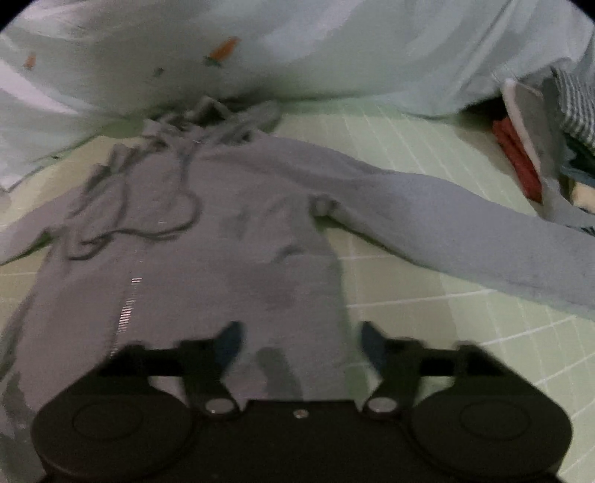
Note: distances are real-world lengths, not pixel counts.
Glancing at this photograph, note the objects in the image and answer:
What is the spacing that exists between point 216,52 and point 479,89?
1.555ft

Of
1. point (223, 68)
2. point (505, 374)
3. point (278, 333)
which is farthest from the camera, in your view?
point (223, 68)

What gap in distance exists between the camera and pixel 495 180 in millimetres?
314

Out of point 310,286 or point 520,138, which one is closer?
point 310,286

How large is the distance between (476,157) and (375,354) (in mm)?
397

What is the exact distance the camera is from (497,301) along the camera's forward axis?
0.662ft

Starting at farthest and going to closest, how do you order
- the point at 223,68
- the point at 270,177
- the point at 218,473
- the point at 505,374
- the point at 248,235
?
the point at 223,68 > the point at 270,177 > the point at 248,235 > the point at 505,374 > the point at 218,473

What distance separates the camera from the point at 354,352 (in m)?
0.18

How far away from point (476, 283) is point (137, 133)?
56.6cm

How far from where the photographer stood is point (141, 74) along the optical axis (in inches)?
13.88

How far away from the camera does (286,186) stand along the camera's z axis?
0.952 feet

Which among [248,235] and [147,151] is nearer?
[248,235]

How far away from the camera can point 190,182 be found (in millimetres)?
291

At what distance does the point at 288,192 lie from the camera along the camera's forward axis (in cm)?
28.4

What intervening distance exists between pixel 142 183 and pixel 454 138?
47.6 centimetres

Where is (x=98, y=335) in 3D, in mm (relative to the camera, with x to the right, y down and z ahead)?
(-175, 65, 187)

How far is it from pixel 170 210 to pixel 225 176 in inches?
2.80

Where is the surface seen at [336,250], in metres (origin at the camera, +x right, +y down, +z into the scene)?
(0.030, -0.008, 0.241)

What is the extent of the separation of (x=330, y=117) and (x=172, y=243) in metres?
0.33

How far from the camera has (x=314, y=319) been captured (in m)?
0.20

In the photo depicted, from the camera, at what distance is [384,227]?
25.5 centimetres

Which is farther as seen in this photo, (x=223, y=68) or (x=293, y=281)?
(x=223, y=68)

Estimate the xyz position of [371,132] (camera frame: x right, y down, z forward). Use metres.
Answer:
(0.107, -0.196, 0.387)
